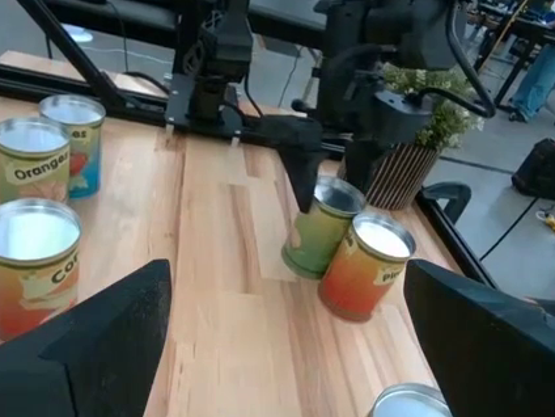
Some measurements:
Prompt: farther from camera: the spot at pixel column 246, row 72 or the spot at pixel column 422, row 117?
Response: the spot at pixel column 246, row 72

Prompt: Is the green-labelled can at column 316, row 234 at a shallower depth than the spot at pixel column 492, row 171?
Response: yes

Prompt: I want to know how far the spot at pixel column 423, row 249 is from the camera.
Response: 0.608 m

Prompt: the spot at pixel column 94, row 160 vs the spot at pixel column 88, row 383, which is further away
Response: the spot at pixel column 94, row 160

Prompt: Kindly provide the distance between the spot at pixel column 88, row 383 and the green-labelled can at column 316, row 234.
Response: 0.401 m

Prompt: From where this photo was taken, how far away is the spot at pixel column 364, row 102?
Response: 0.410 m

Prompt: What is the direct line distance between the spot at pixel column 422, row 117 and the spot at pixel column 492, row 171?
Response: 3.436 m

